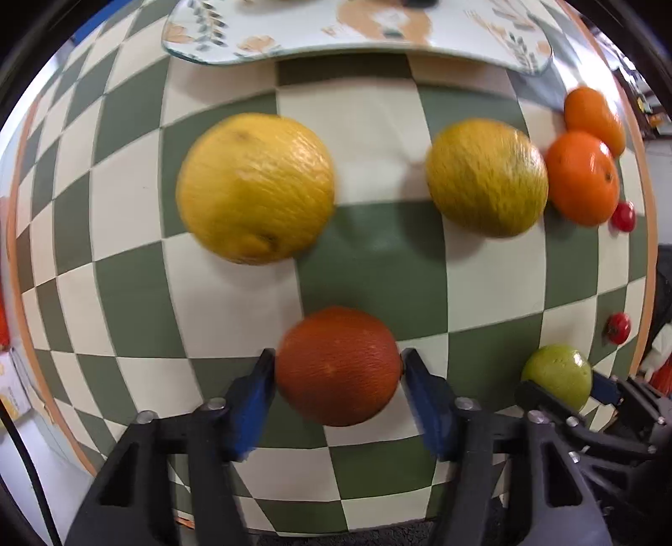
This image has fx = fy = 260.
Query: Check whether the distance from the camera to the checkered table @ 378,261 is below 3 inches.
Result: no
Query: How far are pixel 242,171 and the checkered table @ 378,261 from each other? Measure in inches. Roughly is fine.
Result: 3 inches
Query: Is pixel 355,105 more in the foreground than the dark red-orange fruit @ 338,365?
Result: no
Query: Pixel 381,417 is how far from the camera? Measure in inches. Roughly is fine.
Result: 6 inches
